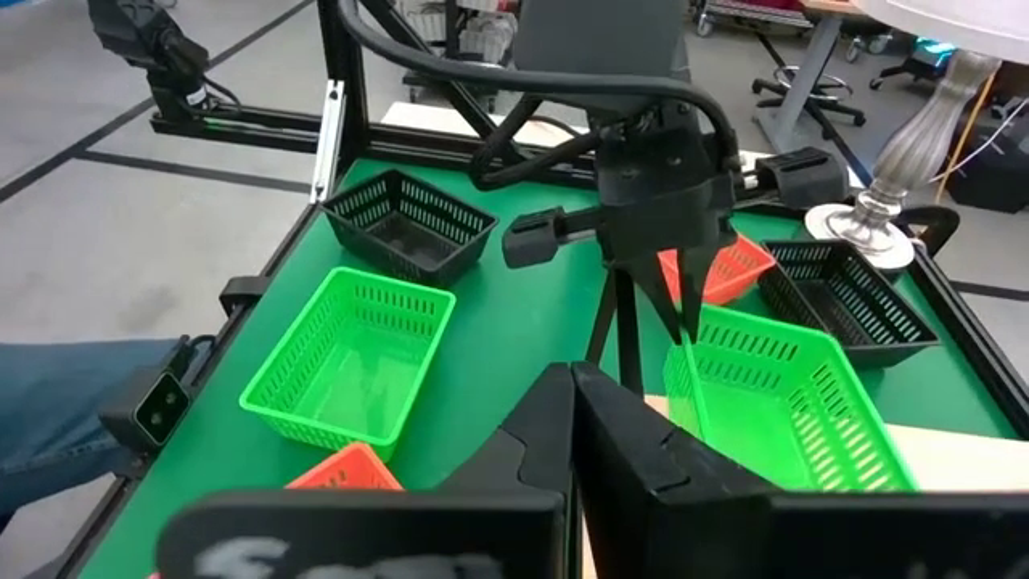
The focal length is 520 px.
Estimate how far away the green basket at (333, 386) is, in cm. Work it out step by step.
True size ~ 15.3 cm
Edges: (308, 443), (381, 276)
Size in pixels = sqrt((381 - 308)**2 + (443 - 276)**2) = 182 px
Distance = focal length * true size / size in pixels = 520 * 15.3 / 182 = 43.7 cm
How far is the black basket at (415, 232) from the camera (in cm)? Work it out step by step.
True size ~ 16.5 cm
Edges: (341, 194), (474, 262)
Size in pixels = sqrt((474 - 341)**2 + (262 - 194)**2) = 149 px
Distance = focal length * true size / size in pixels = 520 * 16.5 / 149 = 57.6 cm
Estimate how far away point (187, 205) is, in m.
2.126
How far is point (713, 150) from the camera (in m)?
0.249
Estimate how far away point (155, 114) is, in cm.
74.3
